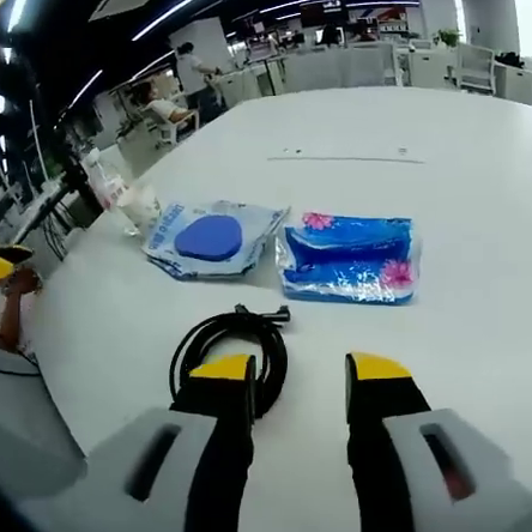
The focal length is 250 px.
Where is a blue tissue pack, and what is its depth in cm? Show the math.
Location: (333, 258)
Edge pixels: (276, 254), (417, 262)
Size in the image = √((417 - 276)² + (262 - 254)²) = 141 px
Real size ≈ 13.9 cm
Distance from the camera = focal length · real size / size in the image = 250 · 13.9 / 141 = 24.6 cm
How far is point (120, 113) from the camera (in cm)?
372.8
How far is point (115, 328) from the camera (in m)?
0.26
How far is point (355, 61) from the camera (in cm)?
86.3
